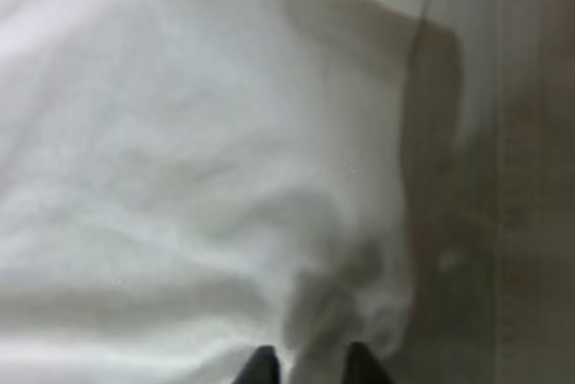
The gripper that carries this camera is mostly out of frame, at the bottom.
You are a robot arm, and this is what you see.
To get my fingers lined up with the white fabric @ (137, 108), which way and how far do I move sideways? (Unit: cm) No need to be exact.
Left by 5 cm.

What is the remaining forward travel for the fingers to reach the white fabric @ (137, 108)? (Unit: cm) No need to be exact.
6 cm.

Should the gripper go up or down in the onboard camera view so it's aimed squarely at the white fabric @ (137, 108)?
Up.

